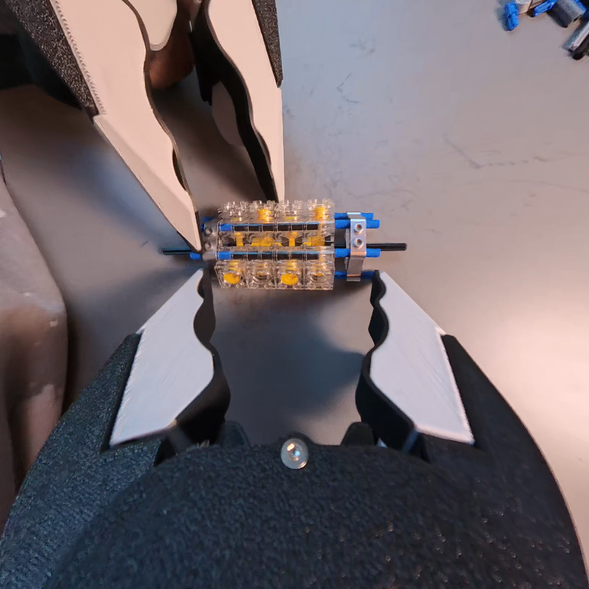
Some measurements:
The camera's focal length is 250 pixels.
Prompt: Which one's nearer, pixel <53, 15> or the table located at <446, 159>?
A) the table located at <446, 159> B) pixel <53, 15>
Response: B

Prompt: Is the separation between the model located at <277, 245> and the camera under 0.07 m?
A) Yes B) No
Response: B

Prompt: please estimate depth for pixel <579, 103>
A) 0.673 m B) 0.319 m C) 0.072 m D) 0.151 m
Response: D

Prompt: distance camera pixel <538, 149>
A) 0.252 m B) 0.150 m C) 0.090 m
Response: B

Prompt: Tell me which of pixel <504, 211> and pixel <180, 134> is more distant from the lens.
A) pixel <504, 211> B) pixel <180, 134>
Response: B

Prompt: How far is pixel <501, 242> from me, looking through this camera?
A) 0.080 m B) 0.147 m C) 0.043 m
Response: B

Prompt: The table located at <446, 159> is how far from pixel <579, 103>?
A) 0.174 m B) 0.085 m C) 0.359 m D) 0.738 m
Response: B

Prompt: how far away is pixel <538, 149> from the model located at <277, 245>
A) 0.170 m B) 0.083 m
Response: A

